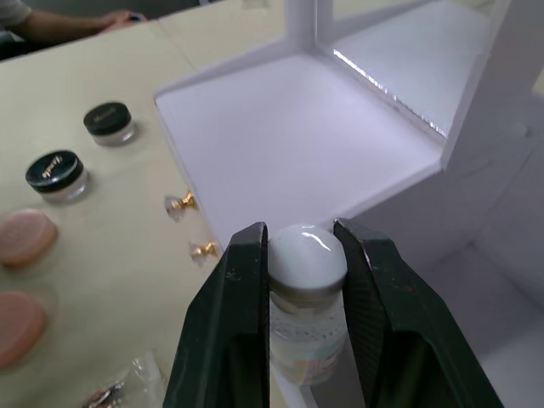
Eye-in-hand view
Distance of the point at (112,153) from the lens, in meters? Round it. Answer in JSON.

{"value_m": 0.38}

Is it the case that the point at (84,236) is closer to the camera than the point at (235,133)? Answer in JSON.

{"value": false}

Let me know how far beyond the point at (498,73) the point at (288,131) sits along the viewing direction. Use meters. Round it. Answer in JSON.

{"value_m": 0.08}

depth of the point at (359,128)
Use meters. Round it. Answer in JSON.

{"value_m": 0.19}

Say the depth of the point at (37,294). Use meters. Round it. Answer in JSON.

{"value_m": 0.27}

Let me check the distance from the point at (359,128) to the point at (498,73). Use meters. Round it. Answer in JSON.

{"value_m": 0.08}

